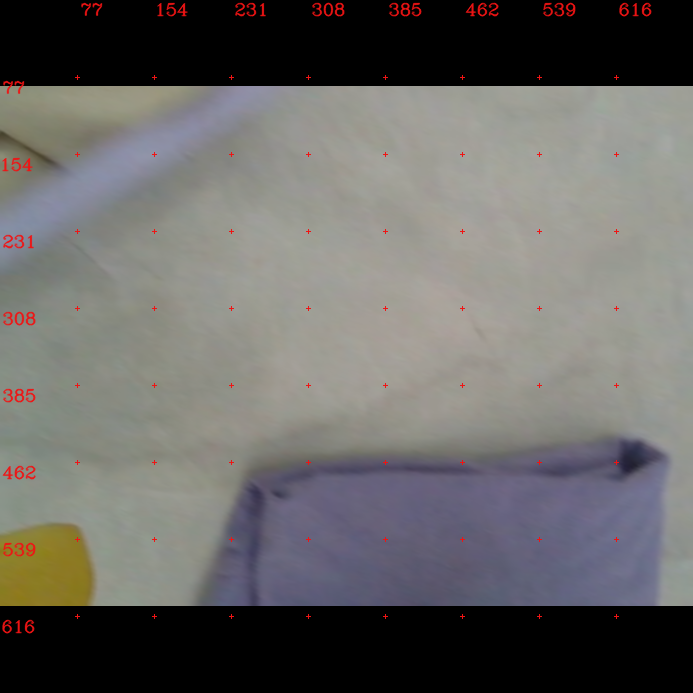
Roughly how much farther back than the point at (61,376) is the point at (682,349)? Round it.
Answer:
10 centimeters
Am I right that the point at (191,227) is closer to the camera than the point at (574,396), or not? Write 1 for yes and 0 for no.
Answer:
1
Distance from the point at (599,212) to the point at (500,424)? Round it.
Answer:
12 centimeters
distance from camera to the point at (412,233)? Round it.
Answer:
27 centimeters
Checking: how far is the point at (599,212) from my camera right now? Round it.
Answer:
30 centimeters
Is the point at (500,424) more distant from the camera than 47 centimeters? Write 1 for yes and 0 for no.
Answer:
0
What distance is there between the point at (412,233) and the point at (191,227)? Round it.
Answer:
9 centimeters
